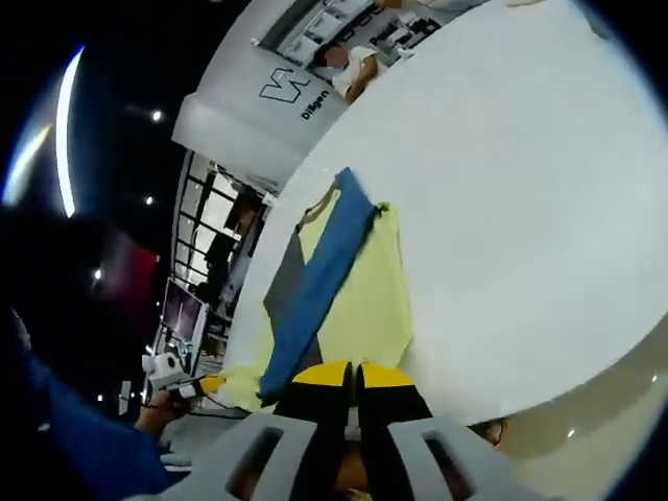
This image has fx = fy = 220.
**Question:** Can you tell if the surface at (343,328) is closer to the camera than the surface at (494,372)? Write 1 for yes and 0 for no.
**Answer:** 0

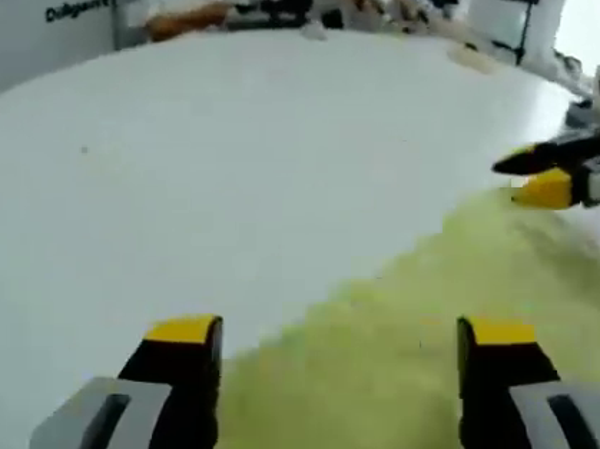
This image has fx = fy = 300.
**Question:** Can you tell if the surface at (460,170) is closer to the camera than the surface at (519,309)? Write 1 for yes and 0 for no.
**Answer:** 0

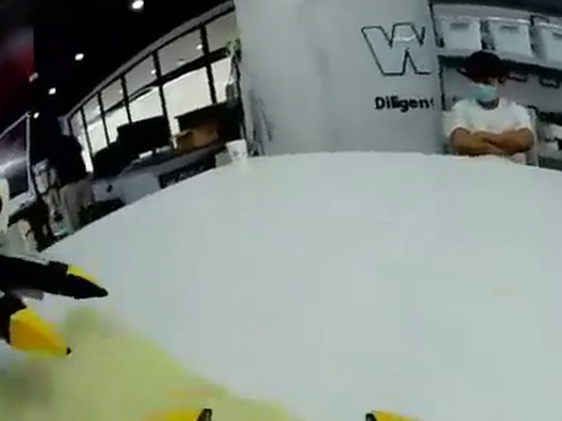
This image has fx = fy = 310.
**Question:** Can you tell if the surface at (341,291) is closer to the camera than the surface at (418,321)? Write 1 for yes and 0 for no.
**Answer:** 0

